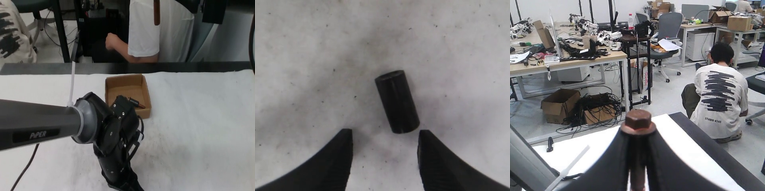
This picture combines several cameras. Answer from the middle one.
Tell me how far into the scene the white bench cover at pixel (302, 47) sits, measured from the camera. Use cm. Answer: Looks like 11.0 centimeters.
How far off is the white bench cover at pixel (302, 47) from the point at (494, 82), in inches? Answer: I'd say 4.8 inches.
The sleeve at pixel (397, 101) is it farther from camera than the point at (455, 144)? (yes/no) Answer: No
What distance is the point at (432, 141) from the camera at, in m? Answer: That's 0.098 meters.
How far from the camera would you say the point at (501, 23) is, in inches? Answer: I'd say 5.0 inches.
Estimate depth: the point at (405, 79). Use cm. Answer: It's 11.0 centimeters away.
